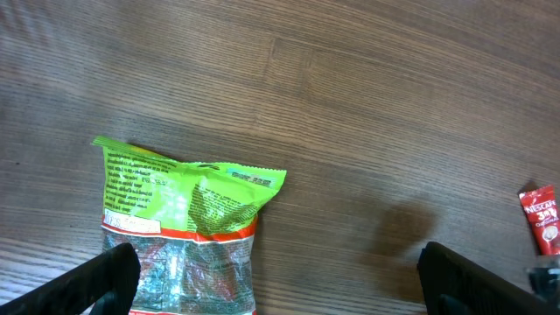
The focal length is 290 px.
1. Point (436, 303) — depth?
~0.087 m.
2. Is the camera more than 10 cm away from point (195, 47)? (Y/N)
Y.
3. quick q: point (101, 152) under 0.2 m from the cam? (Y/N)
N.
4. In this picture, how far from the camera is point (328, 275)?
~0.279 m.
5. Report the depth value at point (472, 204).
~0.306 m.
